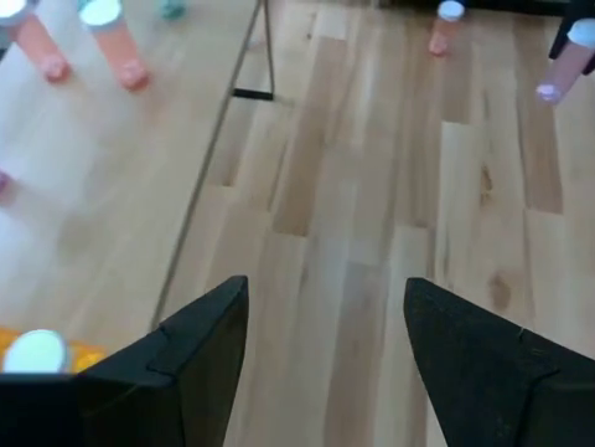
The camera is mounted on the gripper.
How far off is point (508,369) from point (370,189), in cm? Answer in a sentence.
My estimate is 38.7cm.
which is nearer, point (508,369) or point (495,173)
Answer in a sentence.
Point (508,369) is in front.
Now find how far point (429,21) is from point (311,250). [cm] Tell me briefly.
36.7cm
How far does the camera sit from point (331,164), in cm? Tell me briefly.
Roughly 45.7cm from the viewpoint.
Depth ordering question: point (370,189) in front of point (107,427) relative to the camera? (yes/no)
no
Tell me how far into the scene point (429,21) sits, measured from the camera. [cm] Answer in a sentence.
That's 54.4cm.
